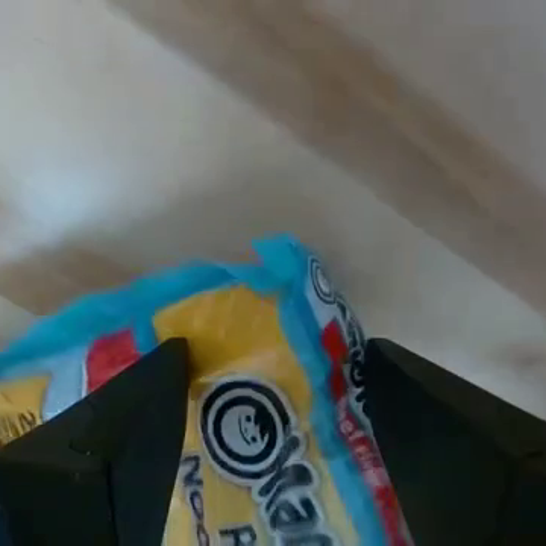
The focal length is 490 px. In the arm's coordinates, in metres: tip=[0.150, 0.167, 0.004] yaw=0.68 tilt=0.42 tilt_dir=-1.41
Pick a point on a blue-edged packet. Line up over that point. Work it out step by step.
Blue-edged packet: at (243, 378)
Where the gripper would land: (281, 358)
Error right in the picture ≈ -0.007 m
Error up in the picture ≈ 0.006 m (measured parallel to the ground, though from here the point appears below the landing spot)
Picture right, in the arm's axes = (cos(yaw), sin(yaw)) = (cos(0.68), sin(0.68)) = (0.778, 0.629)
Picture up, in the arm's axes = (-sin(yaw), cos(yaw)) = (-0.629, 0.778)
Move = error right * picture right + error up * picture up = -0.007 * (0.778, 0.629) + 0.006 * (-0.629, 0.778) = (-0.009, 0.000) m
Target = tip + move = (0.150, 0.167) + (-0.009, 0.000) = (0.141, 0.167) m
Length of the move = sqrt((-0.009)^2 + 0.000^2) = 0.009 m
Already lined up (within 0.02 m)? 0.009 < 0.02, so yes
